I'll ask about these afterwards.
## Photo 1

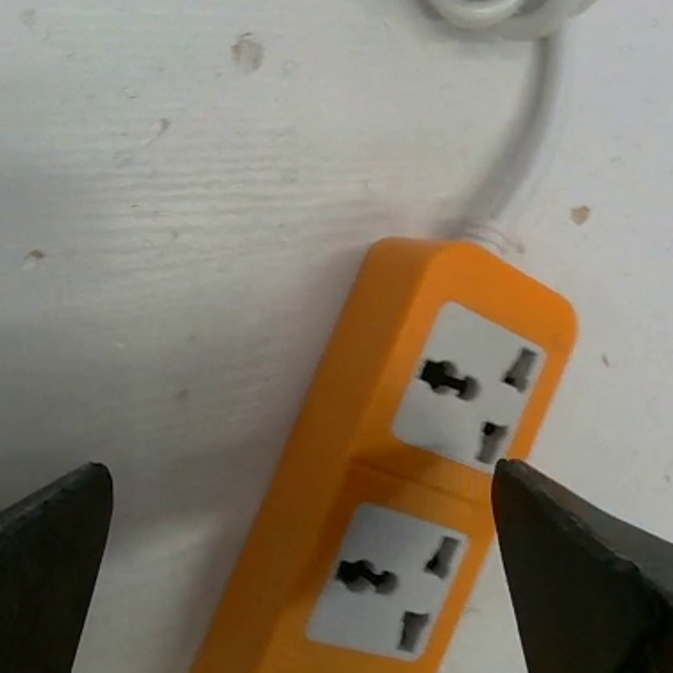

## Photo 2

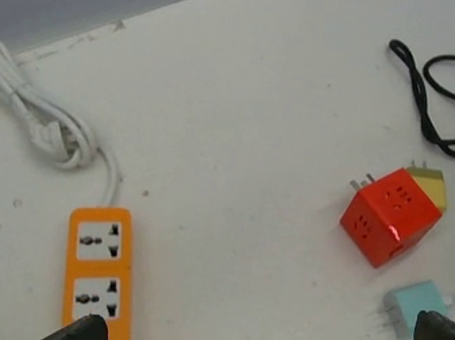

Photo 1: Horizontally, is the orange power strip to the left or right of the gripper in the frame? Right.
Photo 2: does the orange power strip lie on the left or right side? Left.
